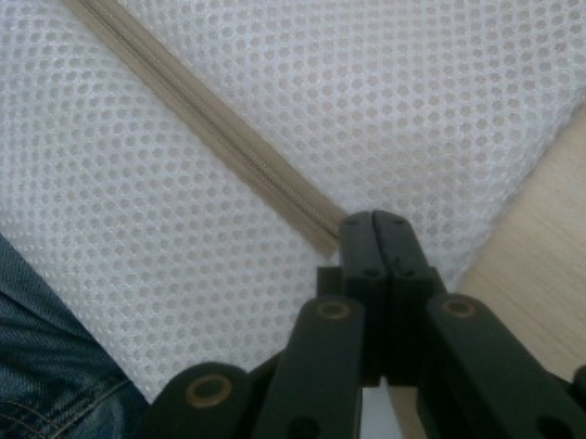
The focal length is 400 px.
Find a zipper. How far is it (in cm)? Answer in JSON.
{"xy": [222, 138], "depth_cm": 9.9}
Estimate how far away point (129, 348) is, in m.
0.099
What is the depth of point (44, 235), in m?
0.108
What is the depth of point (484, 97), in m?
0.099
